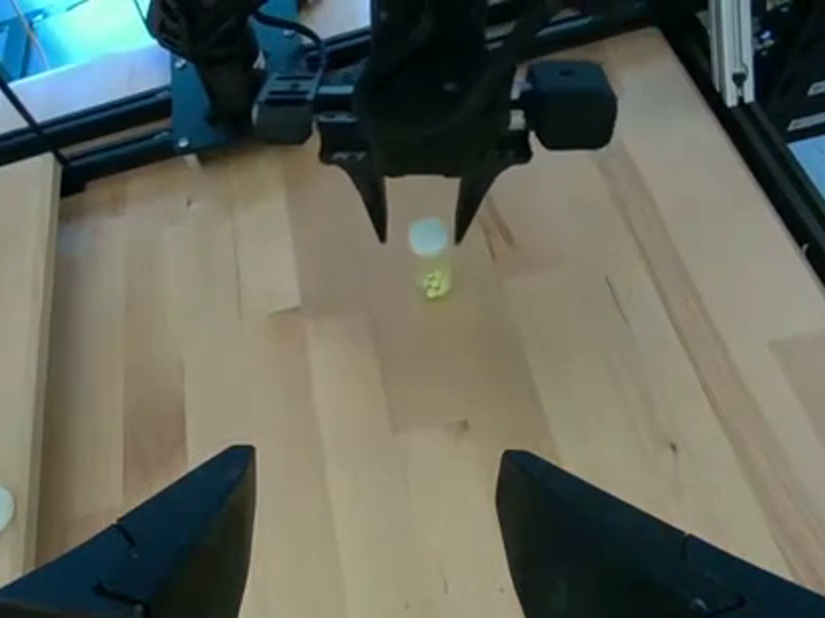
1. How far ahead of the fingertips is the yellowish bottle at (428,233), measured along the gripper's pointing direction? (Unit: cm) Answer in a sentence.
The along-axis distance from the fingertips to the yellowish bottle at (428,233) works out to 32.1 cm.
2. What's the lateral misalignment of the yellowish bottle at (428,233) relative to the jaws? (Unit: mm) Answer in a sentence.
For the fingers to line up with the yellowish bottle at (428,233), the hand should shift 57 mm right.
